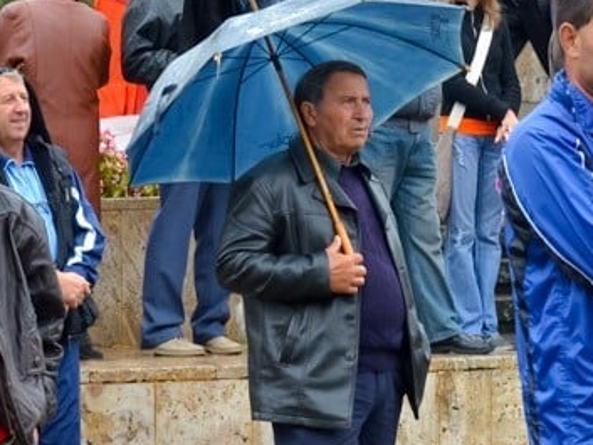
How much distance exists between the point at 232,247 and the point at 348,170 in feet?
1.56

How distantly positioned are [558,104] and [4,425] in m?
1.72

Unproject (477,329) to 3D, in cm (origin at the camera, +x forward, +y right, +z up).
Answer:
(1151, 85, -50)

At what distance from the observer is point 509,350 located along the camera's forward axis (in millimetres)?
11328

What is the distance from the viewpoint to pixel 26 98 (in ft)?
29.4

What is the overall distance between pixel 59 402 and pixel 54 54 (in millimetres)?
1768

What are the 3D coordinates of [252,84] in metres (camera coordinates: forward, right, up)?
(7.82, -0.14, 0.44)

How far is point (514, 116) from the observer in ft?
37.9

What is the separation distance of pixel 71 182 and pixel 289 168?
1666mm

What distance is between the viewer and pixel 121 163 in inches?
486

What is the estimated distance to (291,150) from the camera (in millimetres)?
7741

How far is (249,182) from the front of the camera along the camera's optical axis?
776 cm

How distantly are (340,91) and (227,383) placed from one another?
2.99 m

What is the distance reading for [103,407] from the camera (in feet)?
33.4

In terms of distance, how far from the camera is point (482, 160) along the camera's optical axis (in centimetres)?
1188

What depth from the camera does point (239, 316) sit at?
11.7 meters

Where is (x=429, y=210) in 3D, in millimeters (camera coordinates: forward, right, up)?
(10883, 586, 52)

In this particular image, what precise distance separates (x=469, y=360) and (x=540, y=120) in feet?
17.9
